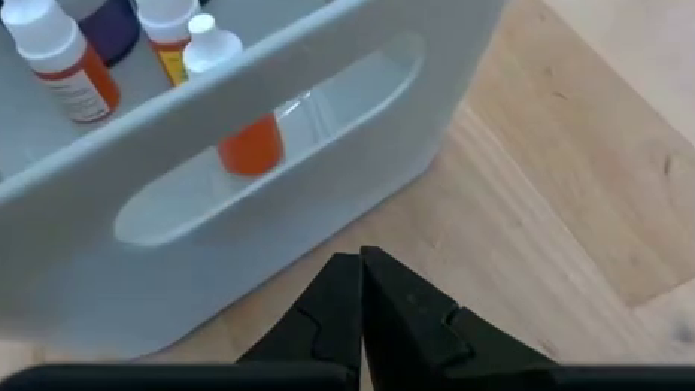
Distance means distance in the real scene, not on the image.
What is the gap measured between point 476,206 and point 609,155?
0.143 feet

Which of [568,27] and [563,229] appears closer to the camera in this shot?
[563,229]

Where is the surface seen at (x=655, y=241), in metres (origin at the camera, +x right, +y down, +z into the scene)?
(0.081, 0.012, 0.134)

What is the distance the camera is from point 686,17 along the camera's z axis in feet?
0.567

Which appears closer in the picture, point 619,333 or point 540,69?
point 619,333

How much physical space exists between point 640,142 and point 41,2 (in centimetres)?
17.7

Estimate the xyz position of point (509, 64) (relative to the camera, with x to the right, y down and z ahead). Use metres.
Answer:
(0.054, -0.044, 0.164)

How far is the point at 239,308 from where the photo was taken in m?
0.127

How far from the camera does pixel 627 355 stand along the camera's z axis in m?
0.120

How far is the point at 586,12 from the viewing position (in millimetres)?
175

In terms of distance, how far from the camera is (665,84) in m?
0.159

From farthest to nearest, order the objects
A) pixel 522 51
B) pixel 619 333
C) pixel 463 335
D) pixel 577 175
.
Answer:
pixel 522 51
pixel 577 175
pixel 619 333
pixel 463 335

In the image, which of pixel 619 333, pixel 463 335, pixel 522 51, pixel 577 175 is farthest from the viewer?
pixel 522 51

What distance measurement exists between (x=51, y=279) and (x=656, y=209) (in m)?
0.147

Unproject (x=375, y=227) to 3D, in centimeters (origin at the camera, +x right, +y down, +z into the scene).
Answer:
(0.7, 0.9, 13.7)

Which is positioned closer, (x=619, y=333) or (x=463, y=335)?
(x=463, y=335)

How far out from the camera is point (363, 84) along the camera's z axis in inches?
6.31

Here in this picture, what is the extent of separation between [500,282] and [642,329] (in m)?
0.034

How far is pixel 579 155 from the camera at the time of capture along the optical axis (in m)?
0.147

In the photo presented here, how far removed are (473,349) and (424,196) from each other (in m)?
0.080

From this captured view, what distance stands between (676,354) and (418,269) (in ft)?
0.205

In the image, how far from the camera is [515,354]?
0.208 feet

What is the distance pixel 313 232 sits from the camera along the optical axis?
0.125 meters
